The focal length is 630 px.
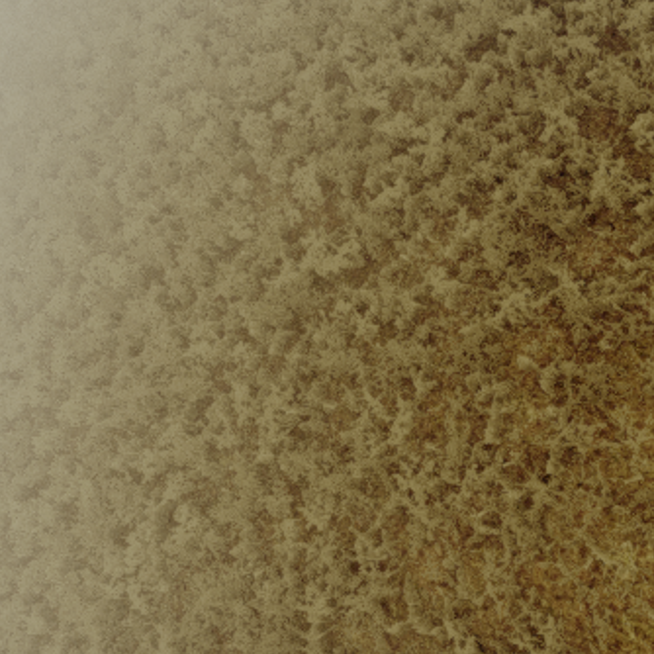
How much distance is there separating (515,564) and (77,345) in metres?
7.81

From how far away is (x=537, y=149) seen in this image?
779 centimetres

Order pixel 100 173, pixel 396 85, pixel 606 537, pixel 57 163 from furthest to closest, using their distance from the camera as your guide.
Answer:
pixel 57 163 → pixel 100 173 → pixel 396 85 → pixel 606 537

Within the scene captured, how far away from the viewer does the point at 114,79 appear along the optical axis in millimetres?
12308

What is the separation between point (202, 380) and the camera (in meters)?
9.02

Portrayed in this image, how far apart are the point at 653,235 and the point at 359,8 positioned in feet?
18.3

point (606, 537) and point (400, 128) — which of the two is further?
point (400, 128)

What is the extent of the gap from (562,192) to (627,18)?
102 inches

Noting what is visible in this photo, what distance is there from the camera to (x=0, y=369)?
1188 centimetres

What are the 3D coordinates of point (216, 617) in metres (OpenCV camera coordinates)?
(-1.39, 3.51, 8.08)

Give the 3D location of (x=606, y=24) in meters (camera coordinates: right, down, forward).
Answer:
(3.38, -3.71, 7.53)

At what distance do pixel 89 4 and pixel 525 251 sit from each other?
40.9 ft

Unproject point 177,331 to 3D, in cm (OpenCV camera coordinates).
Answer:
(-244, 4, 1007)

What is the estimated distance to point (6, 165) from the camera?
46.5ft

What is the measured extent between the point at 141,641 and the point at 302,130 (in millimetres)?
7559

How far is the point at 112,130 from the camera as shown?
492 inches

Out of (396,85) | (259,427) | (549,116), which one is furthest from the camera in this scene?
(396,85)

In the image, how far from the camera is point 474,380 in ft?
24.0

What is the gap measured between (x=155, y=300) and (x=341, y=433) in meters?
4.33

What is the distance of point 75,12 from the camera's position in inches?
592

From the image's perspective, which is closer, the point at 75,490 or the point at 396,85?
the point at 396,85

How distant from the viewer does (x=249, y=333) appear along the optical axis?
8840 millimetres

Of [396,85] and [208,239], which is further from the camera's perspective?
[208,239]
